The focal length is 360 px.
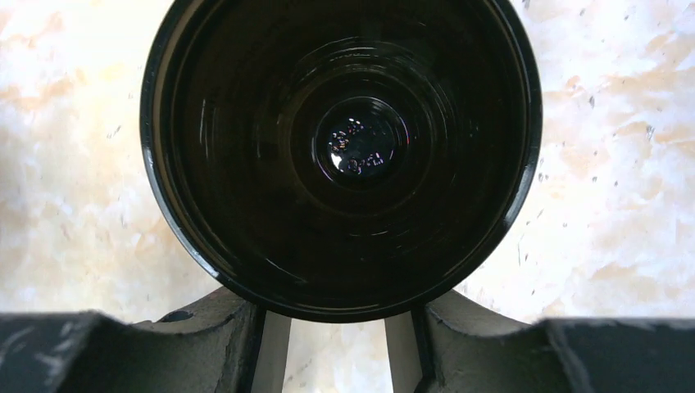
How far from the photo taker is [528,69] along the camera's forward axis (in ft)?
0.27

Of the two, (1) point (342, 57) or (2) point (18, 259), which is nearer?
(1) point (342, 57)

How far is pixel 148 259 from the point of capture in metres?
0.20

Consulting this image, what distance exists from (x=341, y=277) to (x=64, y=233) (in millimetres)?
200

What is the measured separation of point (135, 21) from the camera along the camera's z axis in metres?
0.19

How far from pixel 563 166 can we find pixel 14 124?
0.994ft

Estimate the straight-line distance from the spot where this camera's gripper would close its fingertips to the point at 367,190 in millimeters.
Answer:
29

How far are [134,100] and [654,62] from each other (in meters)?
0.26

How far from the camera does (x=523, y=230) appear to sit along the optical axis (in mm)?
177

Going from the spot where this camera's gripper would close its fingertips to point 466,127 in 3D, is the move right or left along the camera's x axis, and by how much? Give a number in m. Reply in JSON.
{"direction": "right", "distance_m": 0.040}

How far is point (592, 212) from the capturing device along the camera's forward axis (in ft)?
0.57

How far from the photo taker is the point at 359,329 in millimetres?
194

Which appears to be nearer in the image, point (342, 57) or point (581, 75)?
point (342, 57)

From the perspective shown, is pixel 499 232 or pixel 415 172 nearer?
pixel 499 232

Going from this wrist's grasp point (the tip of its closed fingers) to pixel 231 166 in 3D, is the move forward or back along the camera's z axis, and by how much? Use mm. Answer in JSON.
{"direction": "back", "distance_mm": 40}

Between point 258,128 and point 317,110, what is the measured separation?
2.6 centimetres

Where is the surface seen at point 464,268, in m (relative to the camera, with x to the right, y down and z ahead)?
(0.028, 0.017, 0.086)

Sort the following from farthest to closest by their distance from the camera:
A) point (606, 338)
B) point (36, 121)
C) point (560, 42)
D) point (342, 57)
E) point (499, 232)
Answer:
1. point (36, 121)
2. point (560, 42)
3. point (342, 57)
4. point (499, 232)
5. point (606, 338)

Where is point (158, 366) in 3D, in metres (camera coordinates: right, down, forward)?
(-0.024, 0.021, 0.044)

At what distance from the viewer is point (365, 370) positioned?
19.6cm

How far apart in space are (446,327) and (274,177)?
0.262 ft

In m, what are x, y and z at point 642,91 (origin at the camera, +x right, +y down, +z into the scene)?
(0.138, -0.050, 0.164)

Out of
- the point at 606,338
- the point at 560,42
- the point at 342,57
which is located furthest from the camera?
the point at 560,42

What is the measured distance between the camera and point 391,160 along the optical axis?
0.448 feet

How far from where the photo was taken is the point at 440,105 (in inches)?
4.60

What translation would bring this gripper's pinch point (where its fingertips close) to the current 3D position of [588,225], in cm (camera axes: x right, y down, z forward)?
(12.3, -0.7, 2.4)

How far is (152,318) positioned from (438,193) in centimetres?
18.7
